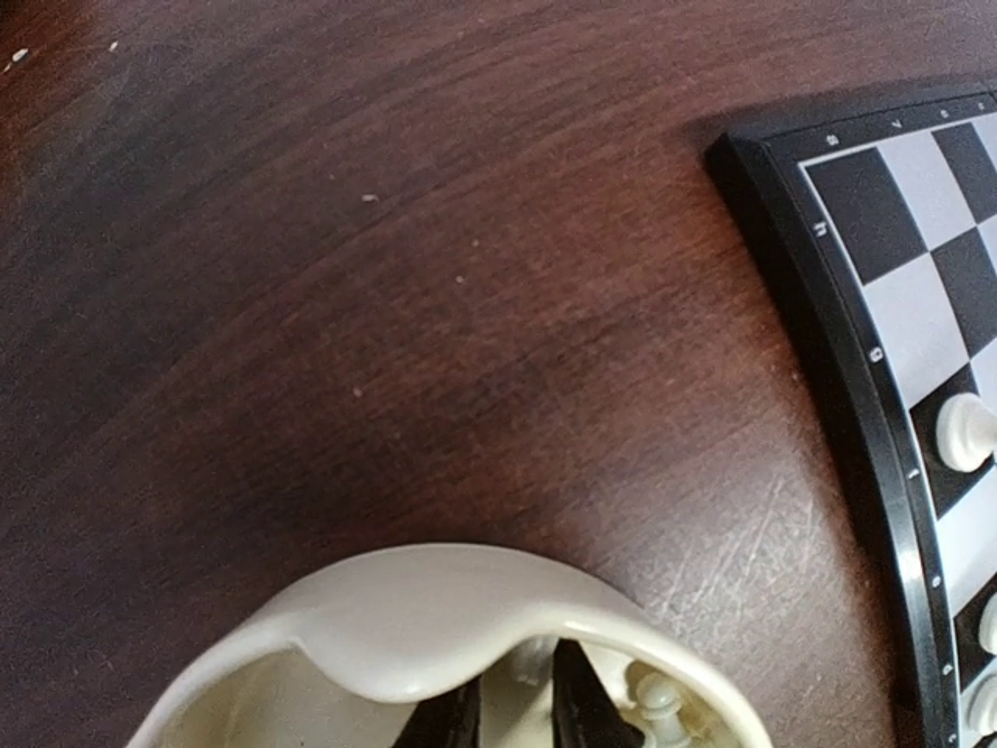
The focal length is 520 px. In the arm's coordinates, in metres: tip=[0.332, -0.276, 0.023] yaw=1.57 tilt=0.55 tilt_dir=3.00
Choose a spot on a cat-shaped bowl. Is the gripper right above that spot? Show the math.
Cat-shaped bowl: at (382, 631)
Where the gripper would land: (516, 655)
Gap right in the image ≈ -0.020 m
Gap up in the image ≈ 0.019 m
Image right, in the arm's axes = (cos(yaw), sin(yaw)) = (cos(1.57), sin(1.57)) = (0.001, 1.000)
Image up, in the arm's axes = (-sin(yaw), cos(yaw)) = (-1.000, 0.001)
Move = gap right * image right + gap up * image up = -0.020 * (0.001, 1.000) + 0.019 * (-1.000, 0.001) = (-0.019, -0.020) m
New position = tip + move = (0.332, -0.276) + (-0.019, -0.020) = (0.313, -0.296) m
Length of the move = sqrt((-0.019)^2 + (-0.020)^2) = 0.028 m
Lined up (within 0.02 m)? 0.028 >= 0.02, so no
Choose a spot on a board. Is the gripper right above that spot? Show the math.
Board: at (860, 195)
Where the gripper would land: (516, 655)
Gap right in the image ≈ 0.085 m
Gap up in the image ≈ 0.103 m
Image right, in the arm's axes = (cos(yaw), sin(yaw)) = (cos(1.57), sin(1.57)) = (0.001, 1.000)
Image up, in the arm's axes = (-sin(yaw), cos(yaw)) = (-1.000, 0.001)
Move = gap right * image right + gap up * image up = 0.085 * (0.001, 1.000) + 0.103 * (-1.000, 0.001) = (-0.103, 0.085) m
New position = tip + move = (0.332, -0.276) + (-0.103, 0.085) = (0.229, -0.191) m
Length of the move = sqrt((-0.103)^2 + 0.085^2) = 0.134 m
Lined up (within 0.02 m)? 0.134 >= 0.02, so no
